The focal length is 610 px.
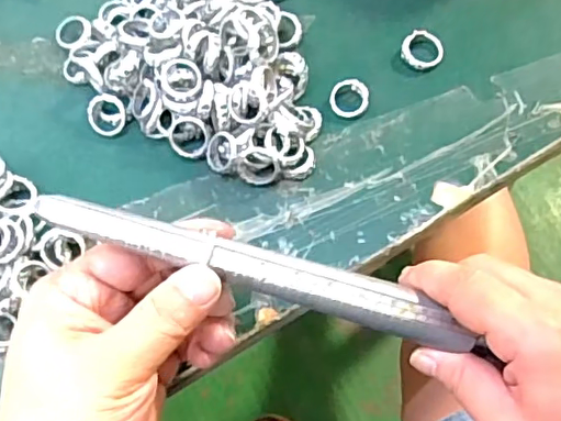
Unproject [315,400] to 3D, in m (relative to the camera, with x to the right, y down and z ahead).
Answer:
(0.056, 0.299, 0.935)

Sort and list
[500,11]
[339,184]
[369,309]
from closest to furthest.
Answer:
[369,309]
[339,184]
[500,11]

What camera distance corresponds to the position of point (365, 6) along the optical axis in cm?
36.9

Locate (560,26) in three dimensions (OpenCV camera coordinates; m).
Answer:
(0.159, -0.103, 0.346)

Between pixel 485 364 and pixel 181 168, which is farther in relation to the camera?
pixel 181 168

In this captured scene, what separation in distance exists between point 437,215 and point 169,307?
147mm

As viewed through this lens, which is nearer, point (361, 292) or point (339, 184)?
point (361, 292)

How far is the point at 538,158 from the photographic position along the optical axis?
317 mm

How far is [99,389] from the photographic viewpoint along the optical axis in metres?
0.219

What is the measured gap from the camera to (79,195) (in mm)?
337

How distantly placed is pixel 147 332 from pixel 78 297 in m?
0.032

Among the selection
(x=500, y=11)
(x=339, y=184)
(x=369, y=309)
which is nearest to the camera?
(x=369, y=309)

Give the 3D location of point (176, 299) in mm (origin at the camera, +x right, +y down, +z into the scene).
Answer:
(-39, 34, 234)

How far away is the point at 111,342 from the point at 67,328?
1.8 centimetres

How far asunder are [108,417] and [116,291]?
0.052m

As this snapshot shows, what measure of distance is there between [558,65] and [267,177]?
0.565 ft

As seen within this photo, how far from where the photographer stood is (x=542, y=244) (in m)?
1.030

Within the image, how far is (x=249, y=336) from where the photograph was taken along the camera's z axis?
0.293 m

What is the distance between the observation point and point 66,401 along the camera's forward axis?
0.219 meters

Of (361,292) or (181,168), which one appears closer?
(361,292)

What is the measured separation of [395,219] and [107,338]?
0.153 m

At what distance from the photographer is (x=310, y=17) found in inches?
14.45

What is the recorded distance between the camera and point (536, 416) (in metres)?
0.221
